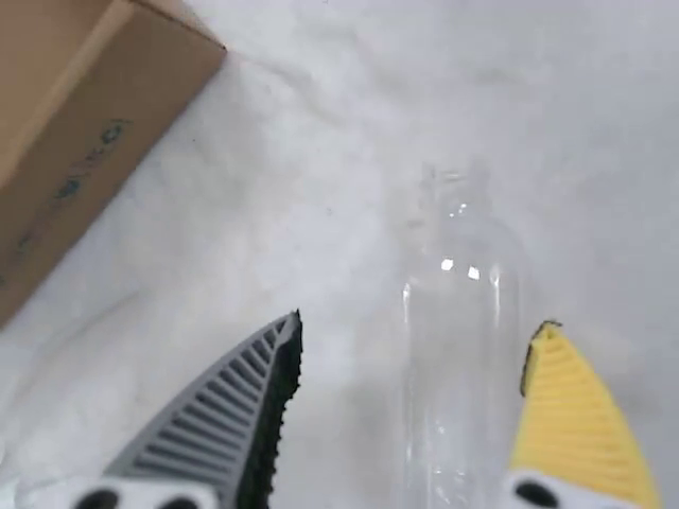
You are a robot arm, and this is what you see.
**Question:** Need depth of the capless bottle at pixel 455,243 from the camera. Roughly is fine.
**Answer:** 6 inches

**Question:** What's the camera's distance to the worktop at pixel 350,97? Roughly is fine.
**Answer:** 6 inches

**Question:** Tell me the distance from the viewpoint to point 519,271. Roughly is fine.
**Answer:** 6 inches

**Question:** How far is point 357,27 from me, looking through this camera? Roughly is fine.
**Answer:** 6 inches

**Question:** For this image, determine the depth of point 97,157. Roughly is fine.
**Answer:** 6 inches

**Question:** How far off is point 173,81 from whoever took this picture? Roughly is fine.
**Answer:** 6 inches

